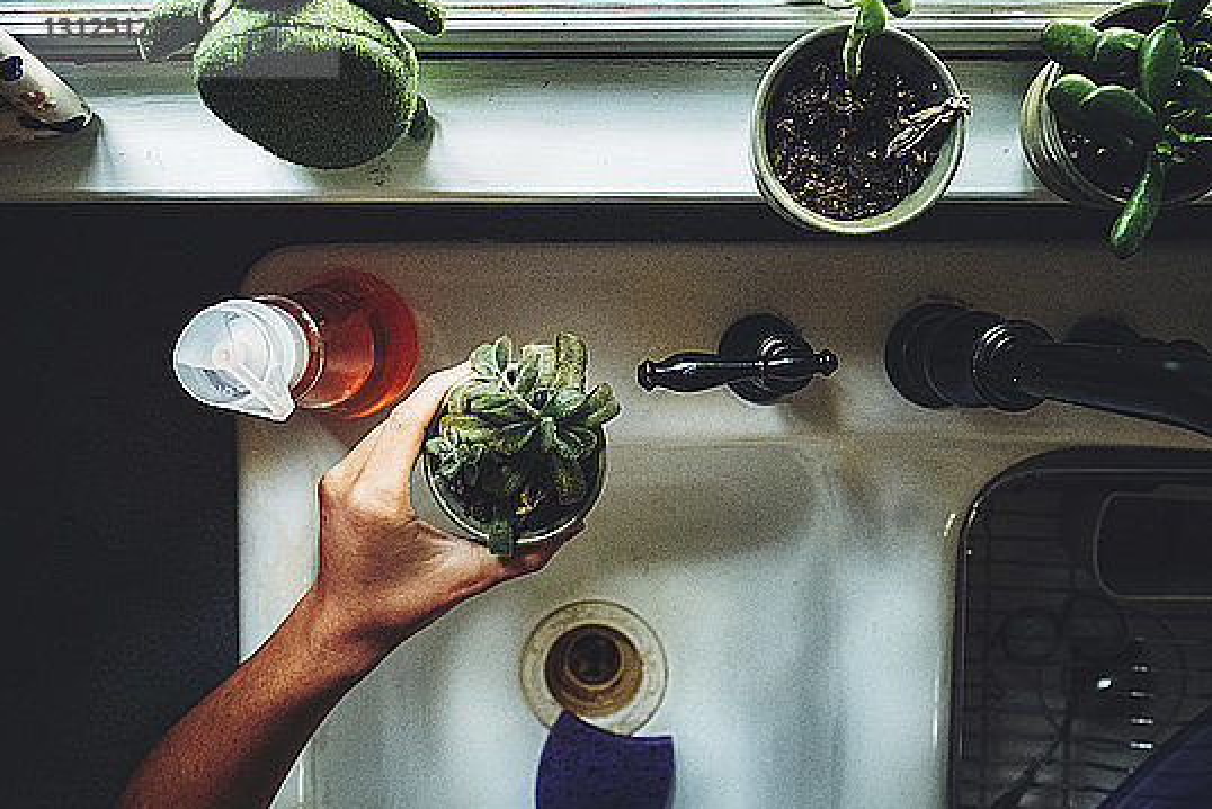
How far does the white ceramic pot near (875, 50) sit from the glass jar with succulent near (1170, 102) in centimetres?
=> Approx. 13.3 cm
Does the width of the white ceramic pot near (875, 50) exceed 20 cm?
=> No
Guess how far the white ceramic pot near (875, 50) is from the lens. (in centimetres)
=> Approx. 74.6 cm
